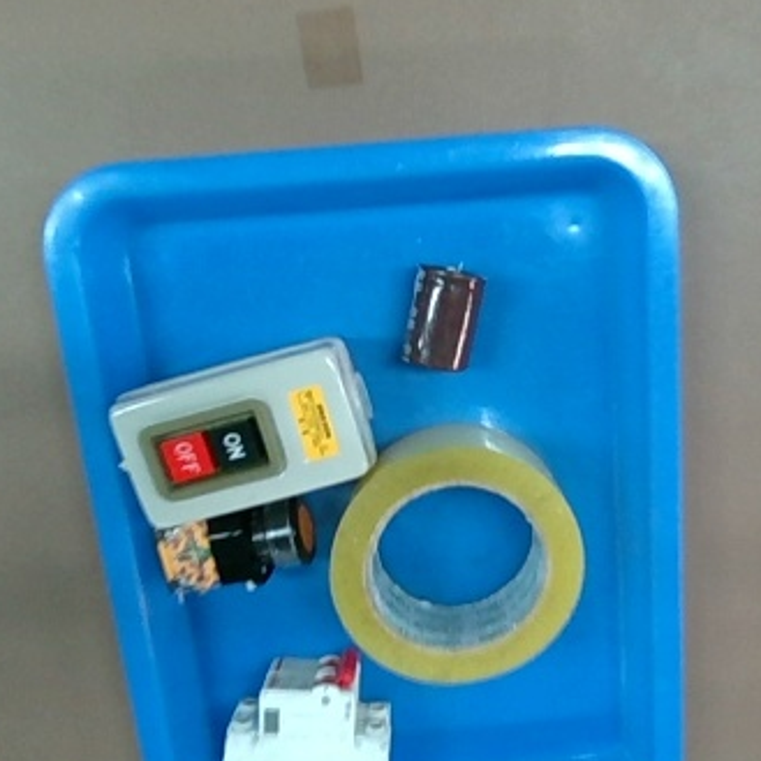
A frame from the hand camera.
Operator: Which side edge of the image, left or right, would the tape reach first if pushed sideways along the shortest route out?
Robot: right
Operator: If a spotlight crossed the photo starting at the left edge, would it light the tape after or before lighting the centre?
Robot: after
